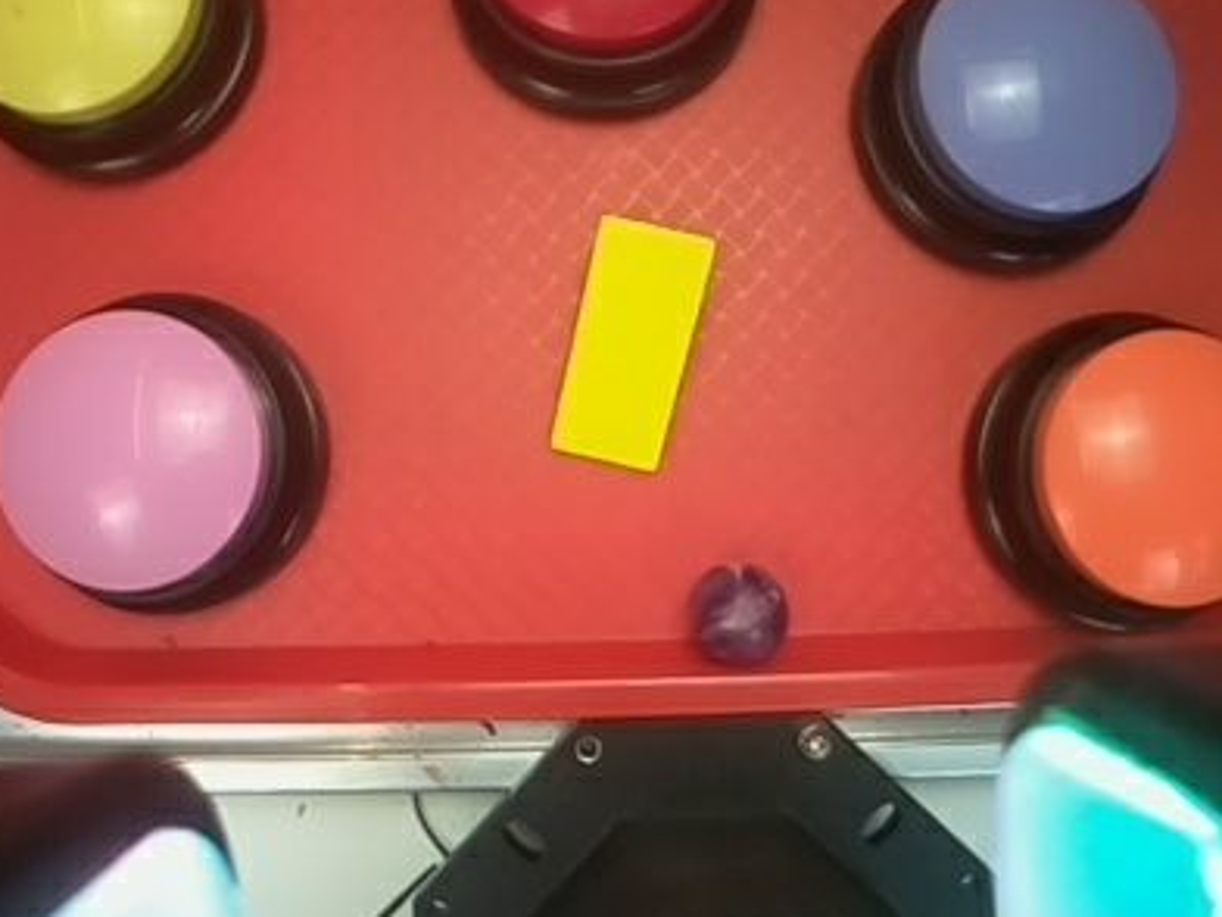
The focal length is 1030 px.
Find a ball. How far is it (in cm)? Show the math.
Location: (740, 609)
Edges: (738, 566), (738, 665)
Size in pixels = 665 − 566 = 99 px
Actual size ≈ 2.5 cm
Distance from the camera = focal length × actual size ÷ size in pixels = 1030 × 2.5 ÷ 99 = 26.0 cm
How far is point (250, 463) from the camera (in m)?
0.252
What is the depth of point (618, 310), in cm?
27.3
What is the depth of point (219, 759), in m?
0.281
